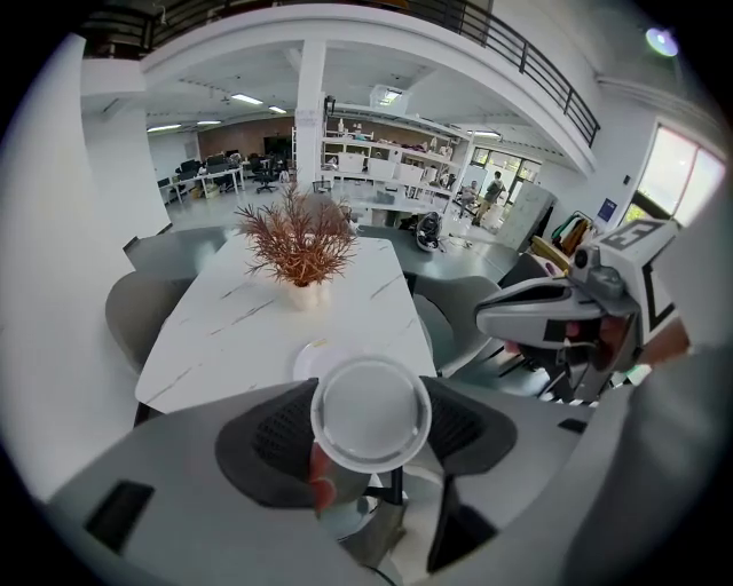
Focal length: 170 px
(1) Judging from the image, how far is the surface at x=323, y=283 from the surface at x=439, y=239 in m? Roughly is fine.
Solution: They're about 2.6 metres apart.
(2) Could you tell me how far apart the surface at x=505, y=293 and the surface at x=488, y=348 really are in m? Roughly is fine.
Solution: Just about 1.5 metres.
(3) Need the farther of the surface at x=375, y=228 and the surface at x=323, y=283 from the camera.
Solution: The surface at x=375, y=228 is farther.
(4) Would you say the surface at x=505, y=293 is behind the surface at x=493, y=256, depth-wise, from the camera's view?
Solution: no
(5) What's the camera depth reading for the surface at x=488, y=348 in m? Roughly is fine.
Solution: It's 1.3 metres away.
(6) Estimate depth: the surface at x=439, y=239. Give it in m. Roughly is fine.
Solution: 2.5 metres or so.
(7) Give me the depth of the surface at x=312, y=173. Give it in m. Roughly is fine.
Solution: That's 1.8 metres.
